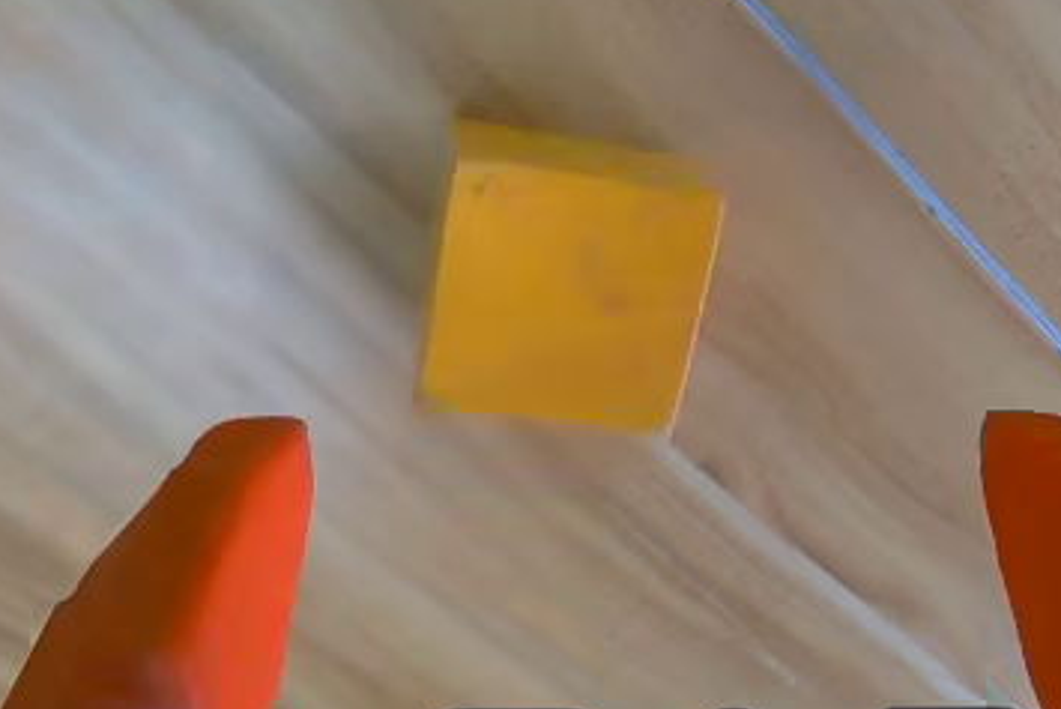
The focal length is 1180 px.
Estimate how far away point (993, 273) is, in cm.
22.4
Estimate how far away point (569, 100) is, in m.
0.201
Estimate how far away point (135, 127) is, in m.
0.193
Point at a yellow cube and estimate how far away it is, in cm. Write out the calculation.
Position in the image: (581, 243)
Edge pixels: (437, 261), (700, 302)
Apparent size = √((700 − 437)² + (302 − 261)²) = 266 px
Physical size ≈ 3.9 cm
Distance = focal length × physical size / apparent size = 1180 × 3.9 / 266 = 17.3 cm
